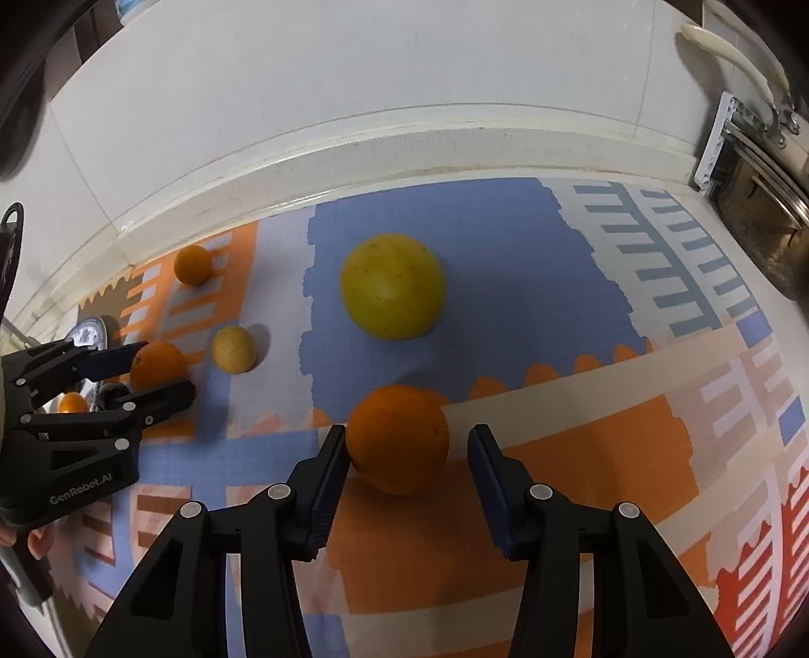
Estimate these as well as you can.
1. Which way would a fan aimed from the small speckled tan fruit @ (233, 350) at the large yellow fruit @ (391, 285) push the air, left or right as seen by the camera?
(a) right
(b) left
a
2. Between the large yellow fruit @ (391, 285) and the small orange @ (193, 263), which has the smaller pixel column number, counting from the image's left edge: the small orange @ (193, 263) or the large yellow fruit @ (391, 285)?
(a) the large yellow fruit
(b) the small orange
b
3. Should a centred tool travel away from or towards the left side of the frame to grab the small speckled tan fruit @ (233, 350)?
(a) away from
(b) towards
b
